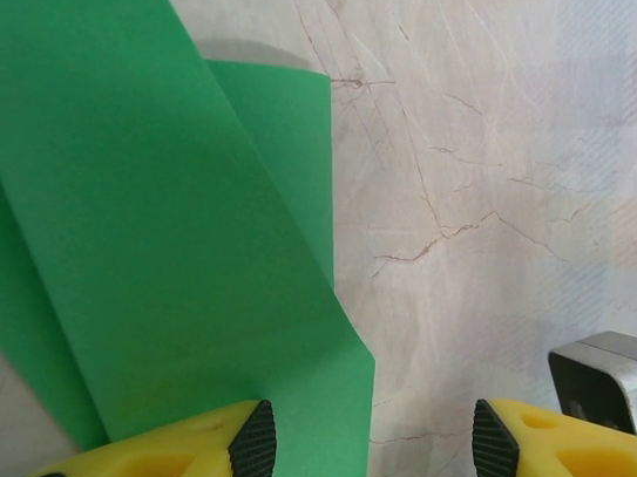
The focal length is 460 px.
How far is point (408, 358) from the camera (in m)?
0.141
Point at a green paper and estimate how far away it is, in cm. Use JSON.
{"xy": [194, 300], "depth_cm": 8.0}
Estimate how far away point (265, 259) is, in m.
0.090
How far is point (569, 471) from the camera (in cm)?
6.9
